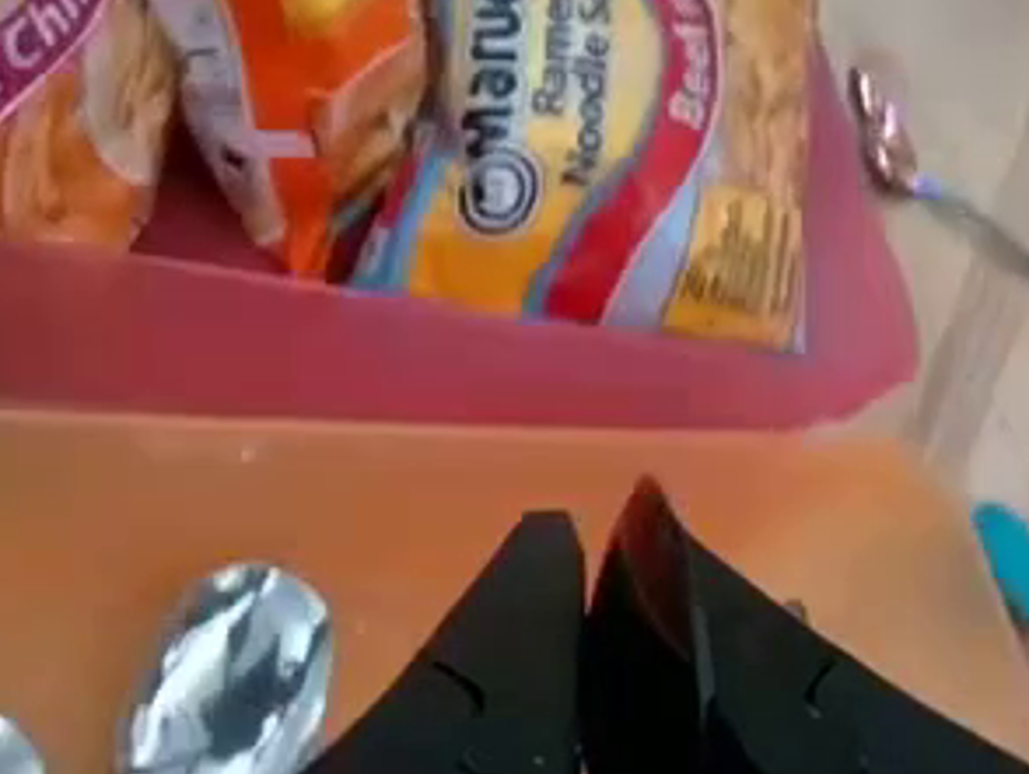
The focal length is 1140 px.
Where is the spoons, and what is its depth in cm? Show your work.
Location: (225, 674)
Opposite edges: (156, 664), (315, 727)
Size in the image = sqrt((315 - 156)**2 + (727 - 664)**2) = 171 px
True size ~ 3.1 cm
Distance = focal length * true size / size in the image = 1140 * 3.1 / 171 = 20.7 cm
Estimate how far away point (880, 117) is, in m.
0.433
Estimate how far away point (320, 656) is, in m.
0.212
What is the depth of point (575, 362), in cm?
23.1
